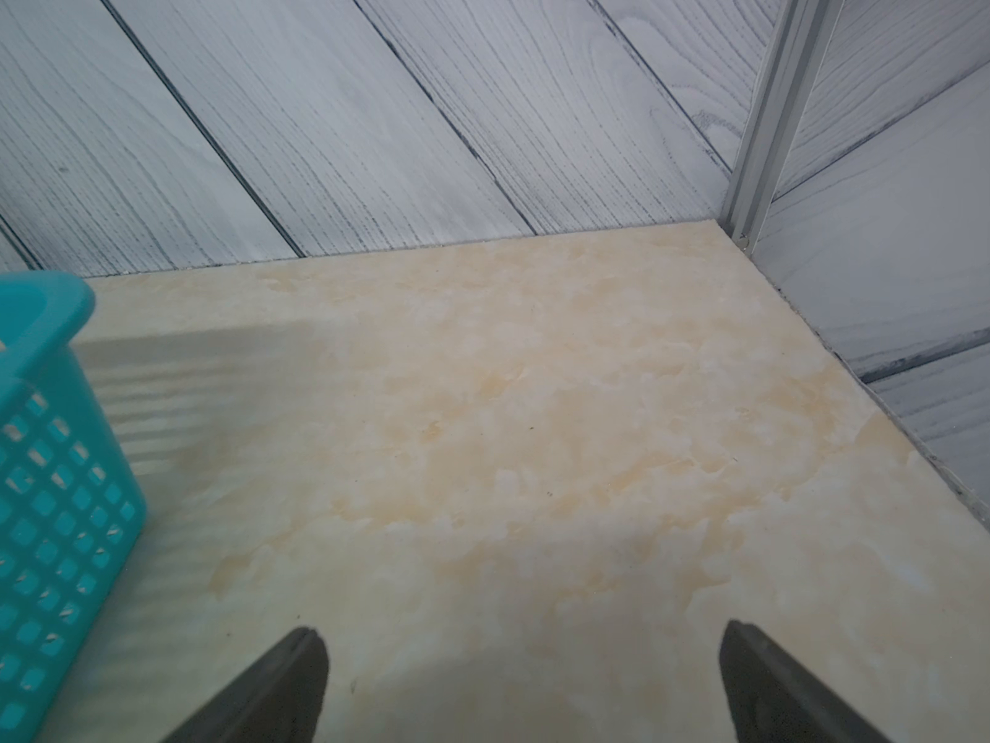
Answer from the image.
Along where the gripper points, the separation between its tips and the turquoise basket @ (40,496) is 51 millimetres.
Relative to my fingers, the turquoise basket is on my left.
